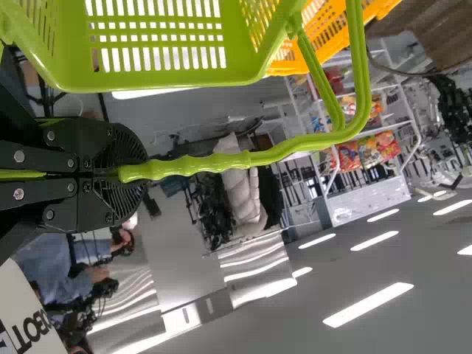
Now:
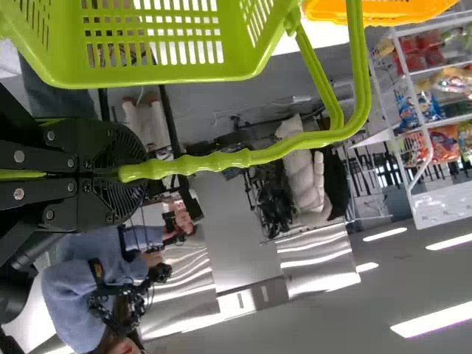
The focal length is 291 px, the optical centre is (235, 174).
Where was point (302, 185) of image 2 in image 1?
[239, 198]
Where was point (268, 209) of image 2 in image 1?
[209, 221]
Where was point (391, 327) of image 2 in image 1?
[324, 321]
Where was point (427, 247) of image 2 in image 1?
[351, 249]
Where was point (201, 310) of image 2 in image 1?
[147, 332]
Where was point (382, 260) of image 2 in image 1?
[315, 264]
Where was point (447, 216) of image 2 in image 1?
[355, 214]
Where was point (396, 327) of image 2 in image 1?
[327, 319]
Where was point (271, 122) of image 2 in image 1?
[209, 139]
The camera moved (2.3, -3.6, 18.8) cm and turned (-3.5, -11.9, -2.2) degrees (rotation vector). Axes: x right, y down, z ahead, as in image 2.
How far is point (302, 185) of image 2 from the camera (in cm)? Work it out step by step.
Match in image 1: (239, 198)
Lens distortion: small
Without the rotation = (239, 198) rotated by (3.5, 11.9, 2.2) degrees = (300, 182)
Parallax in y = 182 - 185 = -3 px, too small to triangulate
Estimated depth ≈ 347.4 cm
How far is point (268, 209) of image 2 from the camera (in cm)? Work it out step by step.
Match in image 1: (209, 221)
Lens distortion: small
Without the rotation = (209, 221) rotated by (3.5, 11.9, 2.2) degrees = (268, 203)
Parallax in y = 203 - 209 = -6 px, too small to triangulate
Estimated depth ≈ 338.6 cm
